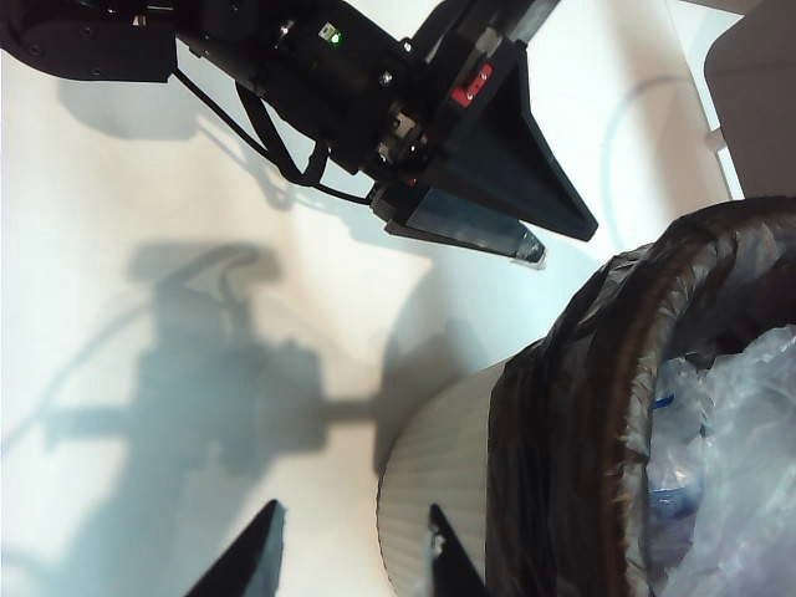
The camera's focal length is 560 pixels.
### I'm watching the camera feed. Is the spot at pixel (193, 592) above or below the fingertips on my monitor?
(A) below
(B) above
A

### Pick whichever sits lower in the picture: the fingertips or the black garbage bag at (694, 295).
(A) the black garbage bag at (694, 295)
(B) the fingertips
B

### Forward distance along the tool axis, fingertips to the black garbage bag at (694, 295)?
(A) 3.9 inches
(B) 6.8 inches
A

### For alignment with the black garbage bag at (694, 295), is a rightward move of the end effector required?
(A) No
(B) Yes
B

